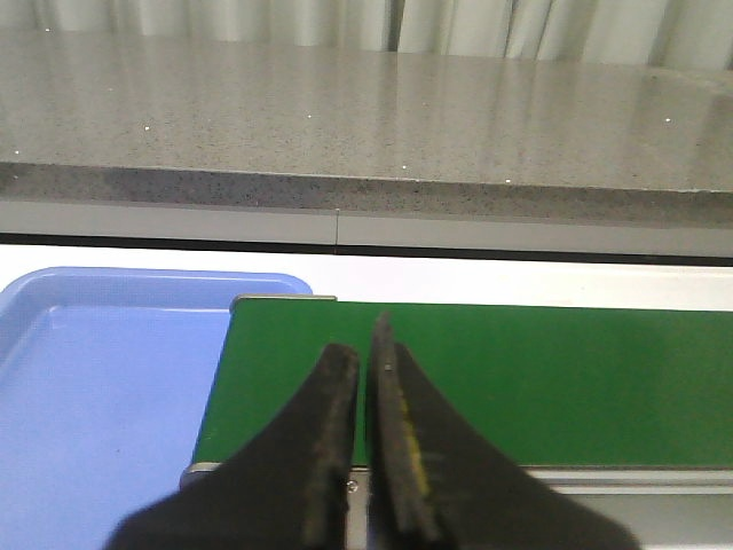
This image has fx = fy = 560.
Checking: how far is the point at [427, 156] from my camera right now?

Measured from the camera, the point at [427, 156] is 63.3 cm away.

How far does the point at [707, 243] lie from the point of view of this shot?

The estimated depth of the point at [707, 243] from the camera is 63.1 cm.

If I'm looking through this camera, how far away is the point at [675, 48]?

In this image, the depth of the point at [675, 48] is roughly 109.4 cm.

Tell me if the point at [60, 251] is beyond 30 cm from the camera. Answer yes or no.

yes

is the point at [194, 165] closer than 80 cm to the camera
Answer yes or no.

yes

